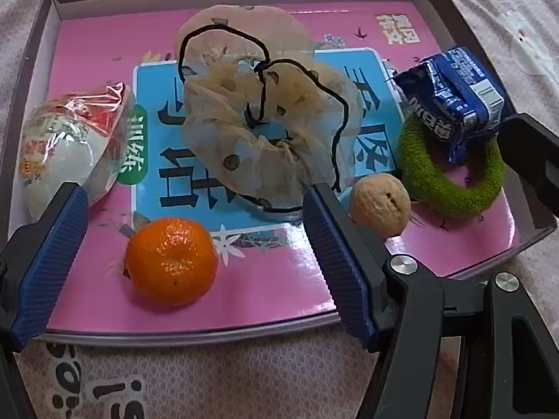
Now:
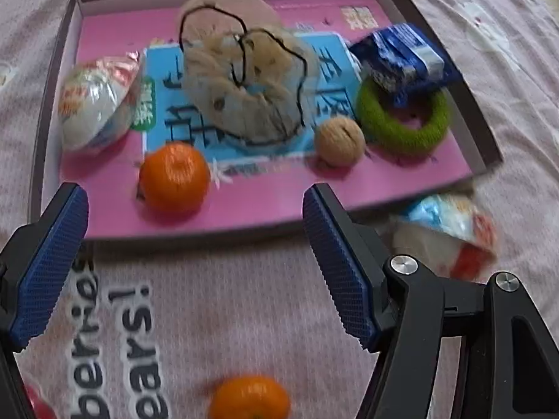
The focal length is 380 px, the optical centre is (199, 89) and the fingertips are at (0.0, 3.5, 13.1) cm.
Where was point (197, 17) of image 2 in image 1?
[204, 39]
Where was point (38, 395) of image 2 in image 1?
out of view
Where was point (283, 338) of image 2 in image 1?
out of view
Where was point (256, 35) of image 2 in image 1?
[281, 67]
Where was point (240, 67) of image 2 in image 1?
[257, 103]
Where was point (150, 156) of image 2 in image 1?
[141, 218]
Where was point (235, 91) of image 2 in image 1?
[252, 139]
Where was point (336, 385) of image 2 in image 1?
out of view
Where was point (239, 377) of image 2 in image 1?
out of view
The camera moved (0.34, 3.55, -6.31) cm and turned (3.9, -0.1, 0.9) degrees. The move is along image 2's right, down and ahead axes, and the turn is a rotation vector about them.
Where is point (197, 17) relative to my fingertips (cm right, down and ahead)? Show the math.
In image 1: (204, 39)
Lens distortion: small
Without the rotation = (204, 39) rotated by (-3.9, 0.1, -0.9) degrees = (204, 65)
Shift in y = 65 − 17 = 48 px
Pixels from centre = 65 − 89 = -24 px
Depth = (focal length × move down − pixels from centre × move ahead) ÷ shift = (380 × 3.55 − (-24) × (-6.31)) ÷ 48 = (1349 − 151.44) ÷ 48 = 1197.56 ÷ 48 = 24.9 cm
Right of the camera = (x − centre x) × depth ÷ focal length = (197 − 199) × 24.9 ÷ 380 = -0.1 cm
Down from the camera = (y − centre y) × depth ÷ focal length = (17 − 89) × 24.9 ÷ 380 = -4.7 cm
Offset = (right, down, depth) − fingertips = (-0.1, -4.7, 24.9) − (0.0, 3.5, 13.1) = (-0.1, -8.2, 11.8) cm
Between the fingers? no
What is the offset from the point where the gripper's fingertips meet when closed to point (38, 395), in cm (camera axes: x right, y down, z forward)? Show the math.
In image 1: out of view, so can't triangulate
Estimated depth ≈ 14.0 cm
Right of the camera ≈ -8.6 cm
Down from the camera ≈ 16.5 cm
Offset = (right, down, depth) − fingertips = (-8.6, 16.5, 14.0) − (0.0, 3.5, 13.1) = (-8.6, 13.0, 0.9) cm
Between the fingers? no
